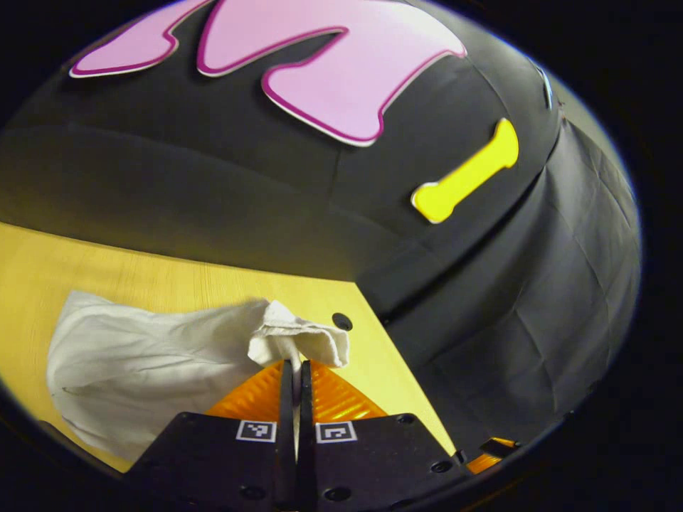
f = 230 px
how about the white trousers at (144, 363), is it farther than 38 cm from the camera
No

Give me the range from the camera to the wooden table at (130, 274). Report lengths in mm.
~240 mm

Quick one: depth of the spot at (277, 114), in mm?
~173 mm

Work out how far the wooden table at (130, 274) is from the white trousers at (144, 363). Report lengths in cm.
~17.6 cm

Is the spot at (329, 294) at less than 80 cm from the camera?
Yes

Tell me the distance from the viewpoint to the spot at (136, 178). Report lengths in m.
~0.153 m

